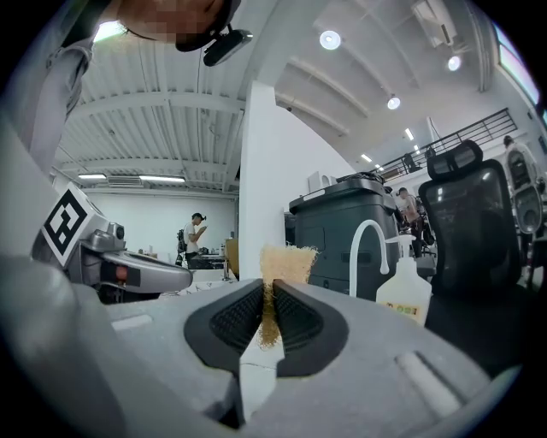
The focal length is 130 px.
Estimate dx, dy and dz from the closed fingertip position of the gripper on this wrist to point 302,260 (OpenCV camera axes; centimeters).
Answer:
(3.6, -1.1, 1.1)

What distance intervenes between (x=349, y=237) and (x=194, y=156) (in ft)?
10.279

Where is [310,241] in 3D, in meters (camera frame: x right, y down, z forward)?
(0.213, 0.138, 0.677)

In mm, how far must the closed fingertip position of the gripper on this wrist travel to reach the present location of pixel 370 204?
562

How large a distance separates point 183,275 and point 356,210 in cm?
60.4

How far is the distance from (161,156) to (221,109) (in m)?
2.152

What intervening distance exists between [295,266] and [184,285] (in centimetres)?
12.6

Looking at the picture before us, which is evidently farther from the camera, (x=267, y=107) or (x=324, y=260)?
(x=267, y=107)

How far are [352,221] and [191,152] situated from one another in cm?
303.6

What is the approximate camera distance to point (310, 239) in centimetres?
67.8

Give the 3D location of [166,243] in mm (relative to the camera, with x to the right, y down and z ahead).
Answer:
(-2926, 754, 2967)

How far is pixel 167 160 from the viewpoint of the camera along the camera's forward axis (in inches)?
92.61

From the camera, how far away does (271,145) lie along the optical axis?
0.884 meters

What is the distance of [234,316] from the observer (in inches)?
2.60

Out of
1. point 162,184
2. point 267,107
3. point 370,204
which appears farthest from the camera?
point 162,184

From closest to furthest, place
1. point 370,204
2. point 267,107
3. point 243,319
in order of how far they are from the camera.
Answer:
1. point 243,319
2. point 370,204
3. point 267,107

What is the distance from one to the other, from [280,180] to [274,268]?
80.6 centimetres

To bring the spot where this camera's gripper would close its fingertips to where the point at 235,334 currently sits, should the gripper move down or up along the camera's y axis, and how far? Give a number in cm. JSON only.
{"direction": "down", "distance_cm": 2.3}

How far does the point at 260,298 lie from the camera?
0.326ft

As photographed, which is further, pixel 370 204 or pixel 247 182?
pixel 247 182

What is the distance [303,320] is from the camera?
65mm

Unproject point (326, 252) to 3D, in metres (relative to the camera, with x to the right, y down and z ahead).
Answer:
(0.265, 0.177, 0.586)

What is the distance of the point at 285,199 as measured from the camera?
84.2cm

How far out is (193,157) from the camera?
246.7cm

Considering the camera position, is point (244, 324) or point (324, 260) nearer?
point (244, 324)

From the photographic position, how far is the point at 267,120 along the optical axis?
92.6 cm

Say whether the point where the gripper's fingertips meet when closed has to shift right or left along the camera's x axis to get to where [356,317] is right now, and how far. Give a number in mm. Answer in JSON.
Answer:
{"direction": "right", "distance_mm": 43}
